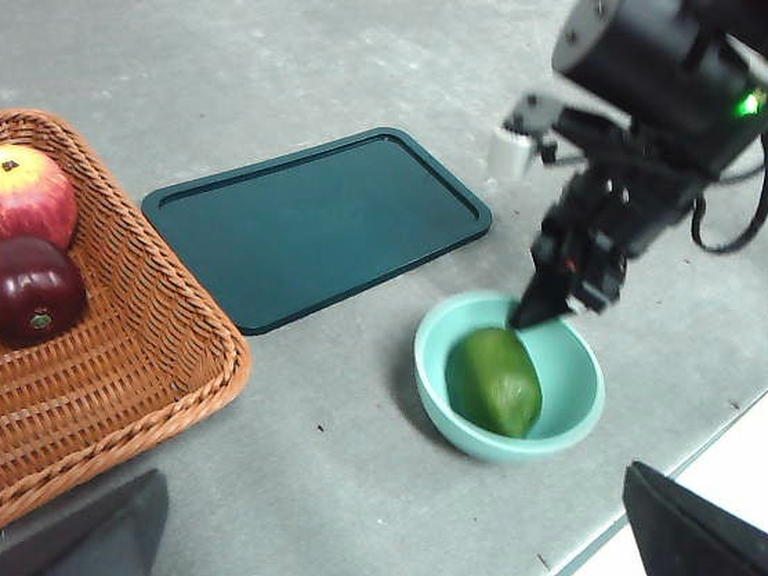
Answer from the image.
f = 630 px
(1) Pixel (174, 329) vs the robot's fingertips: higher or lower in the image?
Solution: higher
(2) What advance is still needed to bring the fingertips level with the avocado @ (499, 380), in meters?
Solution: around 0.257 meters
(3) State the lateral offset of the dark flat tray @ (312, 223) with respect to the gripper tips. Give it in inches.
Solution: left by 2.8 inches
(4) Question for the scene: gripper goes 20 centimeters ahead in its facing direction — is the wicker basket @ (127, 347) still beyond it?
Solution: yes
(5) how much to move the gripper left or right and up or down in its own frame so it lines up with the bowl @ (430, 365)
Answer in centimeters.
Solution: right by 2.0 centimeters; down by 9.3 centimeters
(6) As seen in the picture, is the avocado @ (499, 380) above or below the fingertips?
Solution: above
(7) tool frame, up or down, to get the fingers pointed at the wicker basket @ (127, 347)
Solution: down
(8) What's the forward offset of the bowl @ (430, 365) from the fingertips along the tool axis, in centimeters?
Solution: around 27.1 centimeters
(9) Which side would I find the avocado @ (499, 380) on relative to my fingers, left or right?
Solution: right
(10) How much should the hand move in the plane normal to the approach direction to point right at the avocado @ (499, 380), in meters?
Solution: right by 0.063 meters; down by 0.097 meters
